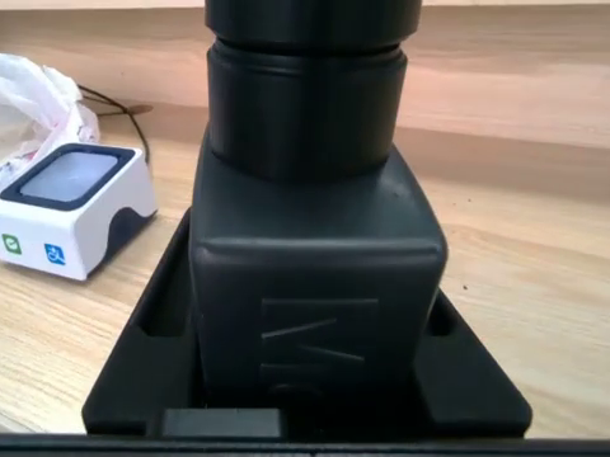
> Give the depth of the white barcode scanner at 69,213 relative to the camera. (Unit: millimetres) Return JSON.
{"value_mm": 302}
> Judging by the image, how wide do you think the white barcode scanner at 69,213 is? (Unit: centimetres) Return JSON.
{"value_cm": 14.0}
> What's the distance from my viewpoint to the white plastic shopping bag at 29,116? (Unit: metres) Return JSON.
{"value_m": 0.557}
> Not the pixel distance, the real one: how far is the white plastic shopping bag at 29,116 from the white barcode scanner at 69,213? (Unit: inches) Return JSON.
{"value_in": 13.2}
